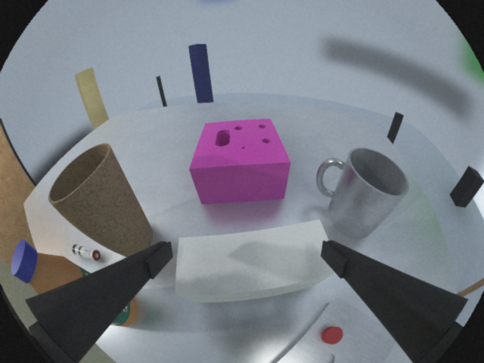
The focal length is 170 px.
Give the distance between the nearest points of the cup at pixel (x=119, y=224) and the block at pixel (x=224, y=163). 2.9 inches.
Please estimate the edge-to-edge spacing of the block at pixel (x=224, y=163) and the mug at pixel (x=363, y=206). 1.5 inches.
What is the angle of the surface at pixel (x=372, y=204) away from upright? 1 deg.
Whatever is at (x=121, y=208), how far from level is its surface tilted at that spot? 86 deg.
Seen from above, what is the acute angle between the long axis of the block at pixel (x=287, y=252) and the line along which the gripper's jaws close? 7 deg.
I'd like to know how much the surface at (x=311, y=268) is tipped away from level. 0 deg.
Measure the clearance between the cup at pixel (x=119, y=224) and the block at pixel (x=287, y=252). 2.6 inches.
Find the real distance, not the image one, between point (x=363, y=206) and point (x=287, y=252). 3.9 inches.
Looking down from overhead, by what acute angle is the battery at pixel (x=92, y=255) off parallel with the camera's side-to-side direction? 3 deg.
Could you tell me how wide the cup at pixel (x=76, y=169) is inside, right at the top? 3.3 inches.
